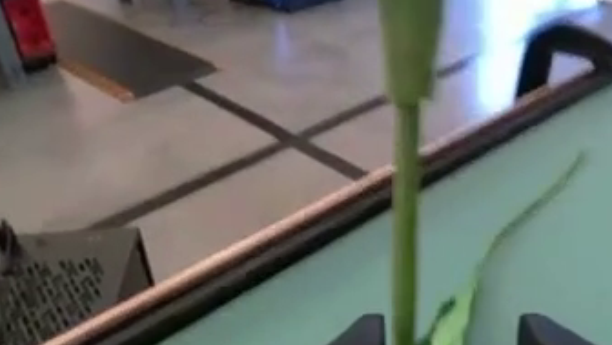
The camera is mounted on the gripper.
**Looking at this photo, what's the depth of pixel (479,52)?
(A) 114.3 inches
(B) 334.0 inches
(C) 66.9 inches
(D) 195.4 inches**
(A) 114.3 inches

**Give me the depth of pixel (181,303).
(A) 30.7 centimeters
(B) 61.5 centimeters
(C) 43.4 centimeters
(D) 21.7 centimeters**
(A) 30.7 centimeters

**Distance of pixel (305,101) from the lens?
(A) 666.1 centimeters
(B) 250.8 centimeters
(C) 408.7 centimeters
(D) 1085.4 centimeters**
(B) 250.8 centimeters

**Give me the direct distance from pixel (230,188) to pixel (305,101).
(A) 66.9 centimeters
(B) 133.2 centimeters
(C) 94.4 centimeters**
(A) 66.9 centimeters

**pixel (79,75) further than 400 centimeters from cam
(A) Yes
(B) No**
(B) No

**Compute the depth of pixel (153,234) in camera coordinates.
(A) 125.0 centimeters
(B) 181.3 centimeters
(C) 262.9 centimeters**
(B) 181.3 centimeters

